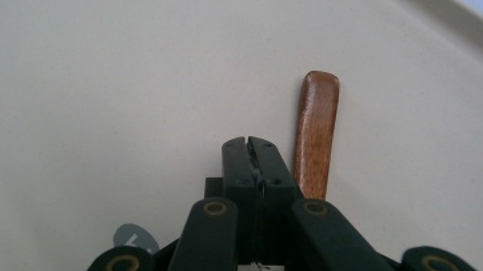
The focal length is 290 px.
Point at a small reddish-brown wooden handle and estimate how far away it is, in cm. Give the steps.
Pixel: (318, 126)
Edge pixels: (296, 132), (332, 136)
Size in the image = √((332 - 296)² + (136 - 132)²) = 36 px
True size ≈ 1.6 cm
Distance = focal length · true size / size in the image = 290 · 1.6 / 36 = 12.9 cm
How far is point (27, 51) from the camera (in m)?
0.159
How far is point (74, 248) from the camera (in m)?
0.123
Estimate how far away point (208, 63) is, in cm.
14.7
